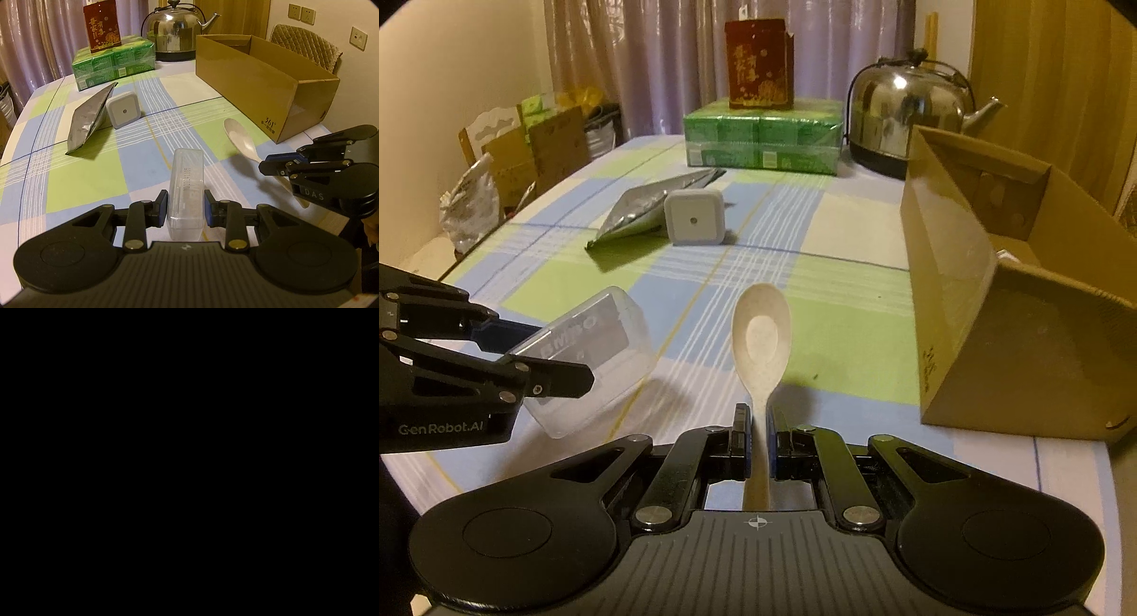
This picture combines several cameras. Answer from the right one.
What depth would a depth sensor at the camera report for the cardboard box seen at x=995, y=294? Use cm. Number only.
13.5
Who's closer to the camera, pixel x=989, y=189 or the pale spoon seen at x=762, y=337?
pale spoon seen at x=762, y=337
Along the viewing direction, how far away is pixel x=887, y=392? Use cm. Number only.
23.3
